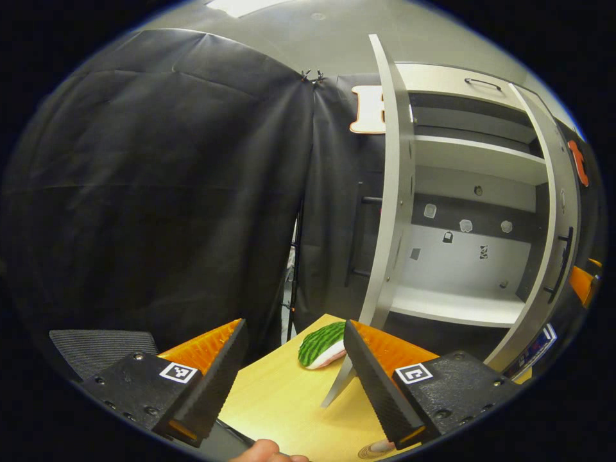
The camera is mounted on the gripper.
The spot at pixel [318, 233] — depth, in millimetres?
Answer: 852 mm from the camera.
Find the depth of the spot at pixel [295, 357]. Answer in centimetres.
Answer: Maybe 55.5 cm.
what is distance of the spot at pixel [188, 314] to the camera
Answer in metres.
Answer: Maybe 0.452 m.
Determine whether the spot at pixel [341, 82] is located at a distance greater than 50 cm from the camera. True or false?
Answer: true
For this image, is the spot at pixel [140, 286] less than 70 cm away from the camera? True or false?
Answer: true
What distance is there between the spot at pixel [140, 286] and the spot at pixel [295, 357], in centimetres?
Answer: Straight line: 52.6 cm.
